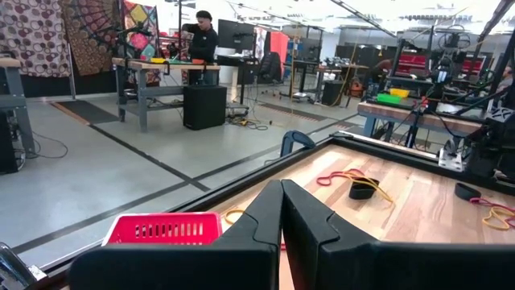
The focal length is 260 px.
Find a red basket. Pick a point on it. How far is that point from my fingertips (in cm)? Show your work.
Where the fingertips would meet: pixel (283, 193), depth ~ 11.0 cm
Red basket: pixel (190, 228), depth ~ 29.7 cm
Ahead = object depth - fingertip depth = 29.7 - 11.0 = 18.7 cm
Right of the fingertips ~ -8.9 cm
Down from the fingertips ~ 7.3 cm
Total distance = sqrt(ahead**2 + right**2 + down**2) = sqrt(18.7**2 + (-8.9)**2 + 7.3**2) = 22.0 cm
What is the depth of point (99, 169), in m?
2.325
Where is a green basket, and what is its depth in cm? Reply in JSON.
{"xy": [385, 97], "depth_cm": 182.1}
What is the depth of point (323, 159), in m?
0.666
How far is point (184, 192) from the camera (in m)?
2.117
